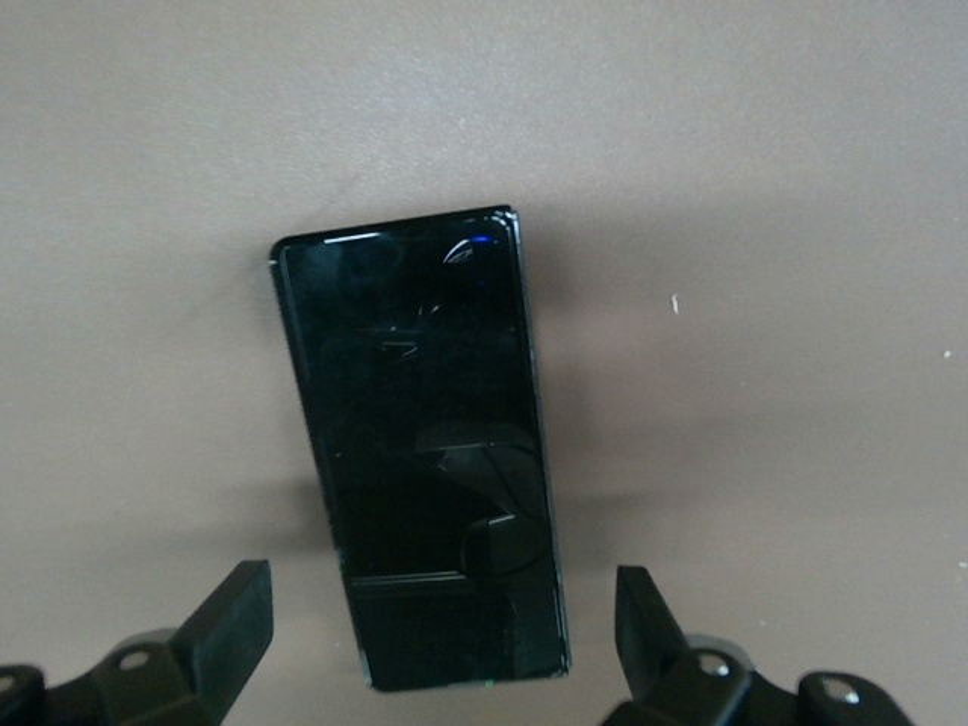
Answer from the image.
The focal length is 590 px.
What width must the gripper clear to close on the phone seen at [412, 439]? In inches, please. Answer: I'd say 3 in.
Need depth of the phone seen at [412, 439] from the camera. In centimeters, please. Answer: Roughly 17 cm from the viewpoint.
